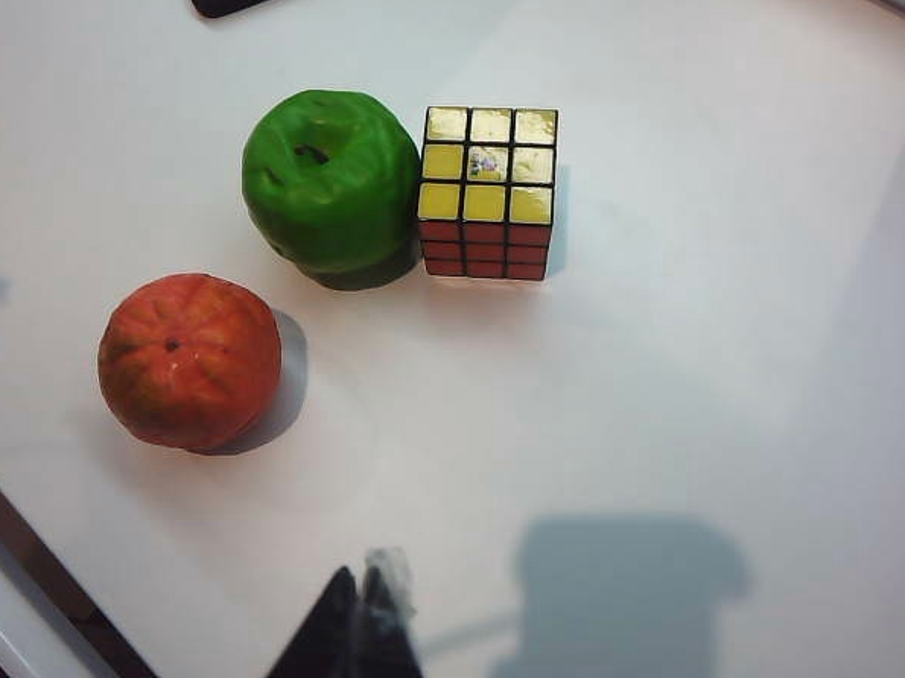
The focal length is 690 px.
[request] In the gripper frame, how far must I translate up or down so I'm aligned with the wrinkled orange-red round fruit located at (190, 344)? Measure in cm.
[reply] 6.7 centimetres down
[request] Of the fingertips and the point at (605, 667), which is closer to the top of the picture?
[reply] the fingertips
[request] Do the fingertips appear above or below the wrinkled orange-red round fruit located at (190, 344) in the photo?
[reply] below
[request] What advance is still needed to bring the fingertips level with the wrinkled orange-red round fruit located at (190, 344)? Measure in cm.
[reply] 15.4 centimetres
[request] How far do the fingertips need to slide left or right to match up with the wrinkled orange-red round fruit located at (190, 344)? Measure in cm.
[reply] 8.4 centimetres to the left
